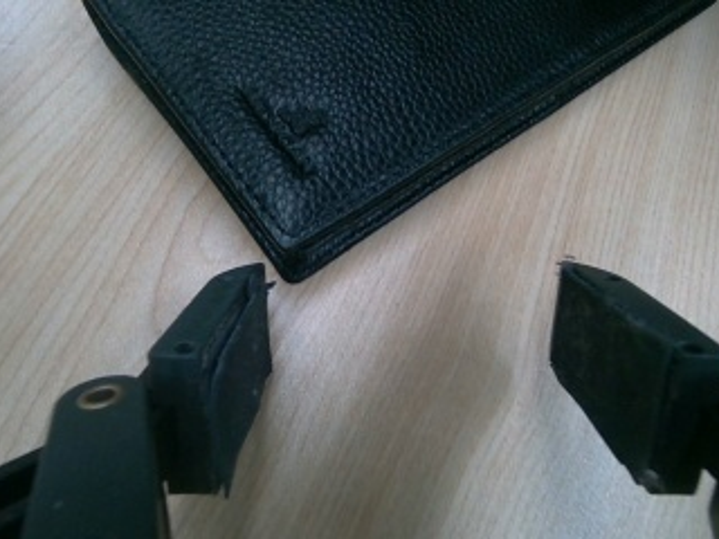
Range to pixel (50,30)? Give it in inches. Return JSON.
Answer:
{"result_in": 5.2}
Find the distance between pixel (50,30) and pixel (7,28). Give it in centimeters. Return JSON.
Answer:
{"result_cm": 1.1}
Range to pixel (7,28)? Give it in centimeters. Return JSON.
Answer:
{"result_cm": 13.1}
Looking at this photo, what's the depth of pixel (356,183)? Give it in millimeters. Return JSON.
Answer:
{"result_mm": 108}
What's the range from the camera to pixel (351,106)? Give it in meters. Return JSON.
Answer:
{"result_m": 0.115}
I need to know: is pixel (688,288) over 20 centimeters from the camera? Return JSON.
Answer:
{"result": false}
